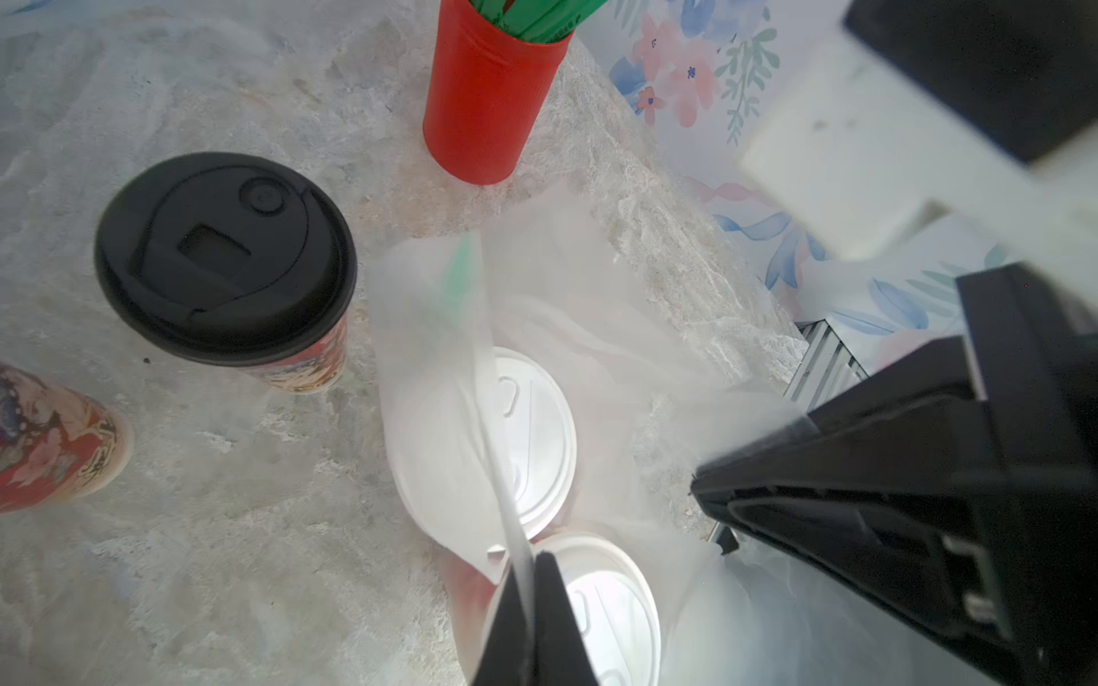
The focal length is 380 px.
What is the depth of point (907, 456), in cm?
8.4
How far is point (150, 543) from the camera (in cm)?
25.0
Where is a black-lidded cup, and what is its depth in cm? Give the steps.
Location: (226, 263)
Endpoints: (199, 362), (264, 159)
Apparent size = √((264 − 199)² + (362 − 159)²) = 213 px
Actual size ≈ 8.1 cm
Depth = focal length × actual size / apparent size = 380 × 8.1 / 213 = 14.5 cm
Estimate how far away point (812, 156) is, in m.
0.060
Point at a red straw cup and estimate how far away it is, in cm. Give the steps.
Location: (493, 72)
Endpoints: (431, 78), (537, 114)
Apparent size = √((537 − 431)² + (114 − 78)²) = 112 px
Actual size ≈ 9.8 cm
Depth = focal length × actual size / apparent size = 380 × 9.8 / 112 = 33.3 cm
